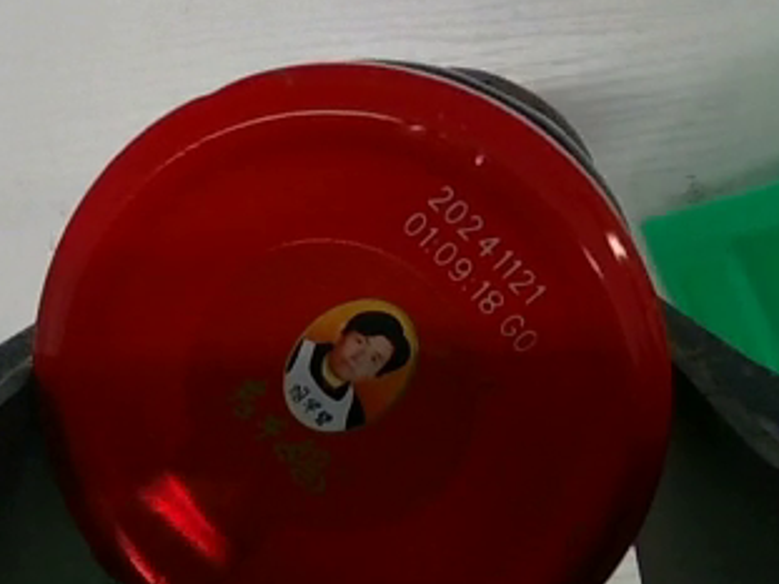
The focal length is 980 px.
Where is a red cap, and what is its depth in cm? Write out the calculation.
Pixel: (356, 364)
Opposite edges: (61, 448), (657, 305)
Size in pixels = √((657 - 61)² + (448 - 305)²) = 613 px
Physical size ≈ 6.4 cm
Depth = focal length × physical size / size in pixels = 980 × 6.4 / 613 = 10.2 cm
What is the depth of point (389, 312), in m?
0.10
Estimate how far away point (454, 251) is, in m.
0.10
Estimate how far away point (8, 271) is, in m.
0.33
